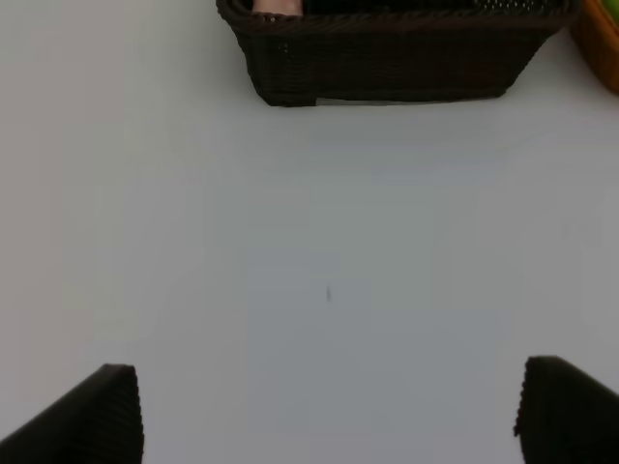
the dark basket @ (443, 50) offset from gripper (L/R)	10 cm right
TCP to the dark basket @ (443, 50) along tool axis	40 cm
